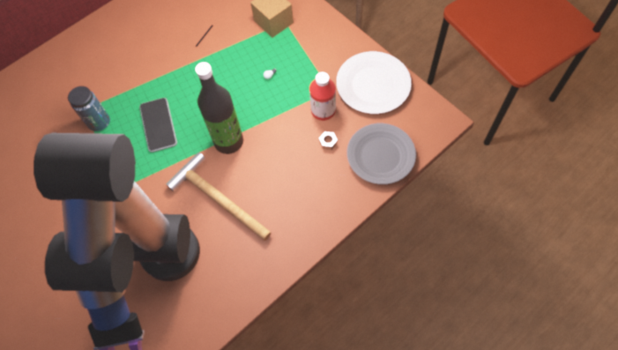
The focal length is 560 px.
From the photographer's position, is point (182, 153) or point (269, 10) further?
point (269, 10)

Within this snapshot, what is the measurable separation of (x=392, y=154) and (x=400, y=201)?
920 mm

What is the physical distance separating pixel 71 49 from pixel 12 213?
1.603ft

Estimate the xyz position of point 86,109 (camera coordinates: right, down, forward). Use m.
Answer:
(-0.531, -0.156, 1.340)

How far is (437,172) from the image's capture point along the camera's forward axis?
2.31 m

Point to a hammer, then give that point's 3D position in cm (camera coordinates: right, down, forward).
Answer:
(214, 195), at (-22.2, 4.8, 131.5)

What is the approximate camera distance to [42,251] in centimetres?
129.8

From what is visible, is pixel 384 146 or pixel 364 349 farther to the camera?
pixel 364 349

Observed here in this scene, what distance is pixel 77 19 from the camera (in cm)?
158.6

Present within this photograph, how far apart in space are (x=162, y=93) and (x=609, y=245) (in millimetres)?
1763

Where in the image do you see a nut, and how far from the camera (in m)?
(328, 137), 1.388 m

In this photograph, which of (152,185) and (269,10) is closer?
(152,185)

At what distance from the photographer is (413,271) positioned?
212.7 cm

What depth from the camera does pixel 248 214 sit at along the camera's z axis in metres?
1.29

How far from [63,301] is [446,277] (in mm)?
1385

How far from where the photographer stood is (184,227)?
1188 mm

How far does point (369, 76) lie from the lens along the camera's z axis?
1.47 m

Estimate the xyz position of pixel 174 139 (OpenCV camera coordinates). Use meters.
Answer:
(-0.336, -0.089, 1.403)

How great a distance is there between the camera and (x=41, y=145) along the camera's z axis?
81.1 cm

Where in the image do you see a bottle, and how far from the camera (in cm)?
(219, 112), 122.0 cm
